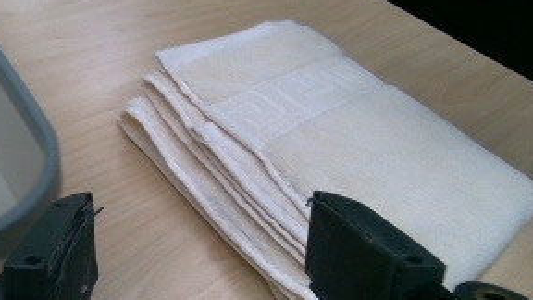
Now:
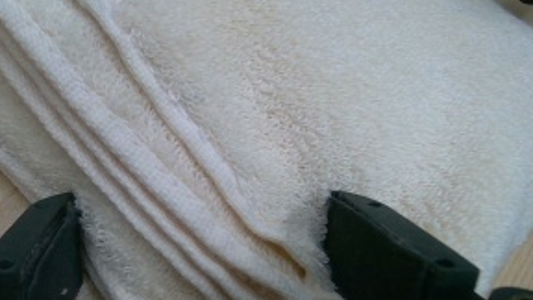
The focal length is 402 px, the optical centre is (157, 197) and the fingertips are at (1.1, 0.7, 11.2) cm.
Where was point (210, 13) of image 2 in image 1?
[307, 149]
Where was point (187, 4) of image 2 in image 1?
[294, 144]
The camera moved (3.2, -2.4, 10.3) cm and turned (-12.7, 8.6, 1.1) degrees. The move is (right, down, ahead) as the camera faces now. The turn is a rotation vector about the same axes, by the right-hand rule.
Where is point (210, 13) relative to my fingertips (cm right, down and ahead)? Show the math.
Match in image 1: (307, 149)
Lens distortion: too large to triangulate
Depth by eye ≈ 10.3 cm
Right of the camera = (x − centre x) × depth / focal length = (210 − 157) × 10.3 / 402 = 1.4 cm
Down from the camera = (y − centre y) × depth / focal length = (13 − 197) × 10.3 / 402 = -4.7 cm
From the fingertips = (right, down, depth) − fingertips = (1.4, -4.7, 10.3) − (1.1, 0.7, 11.2) = (0.3, -5.4, -0.9) cm
Between the fingers? no
